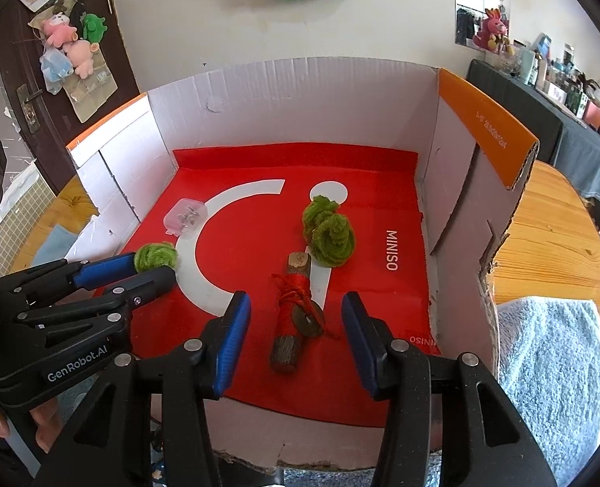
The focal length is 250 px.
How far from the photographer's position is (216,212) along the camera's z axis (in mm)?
207

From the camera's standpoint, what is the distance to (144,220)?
0.214 m

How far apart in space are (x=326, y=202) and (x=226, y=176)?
12.7cm

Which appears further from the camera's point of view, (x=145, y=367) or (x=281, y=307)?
(x=281, y=307)

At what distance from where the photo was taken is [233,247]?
7.12 inches

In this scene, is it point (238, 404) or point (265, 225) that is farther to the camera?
point (265, 225)

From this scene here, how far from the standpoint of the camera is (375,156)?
0.660ft

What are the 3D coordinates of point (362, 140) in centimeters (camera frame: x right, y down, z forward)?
(5.4, -8.8, 19.5)

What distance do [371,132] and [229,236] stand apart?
14.5 cm

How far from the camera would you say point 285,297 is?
5.22 inches

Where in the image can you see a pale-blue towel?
(551, 363)

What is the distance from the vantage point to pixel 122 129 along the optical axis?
169 mm

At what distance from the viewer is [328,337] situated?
128 mm

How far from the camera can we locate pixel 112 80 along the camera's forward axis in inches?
33.26

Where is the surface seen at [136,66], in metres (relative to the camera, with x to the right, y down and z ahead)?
(-0.994, -1.070, 0.945)

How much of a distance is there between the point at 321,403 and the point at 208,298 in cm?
9.7

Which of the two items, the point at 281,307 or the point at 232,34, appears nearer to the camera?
the point at 281,307

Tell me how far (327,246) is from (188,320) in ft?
0.331
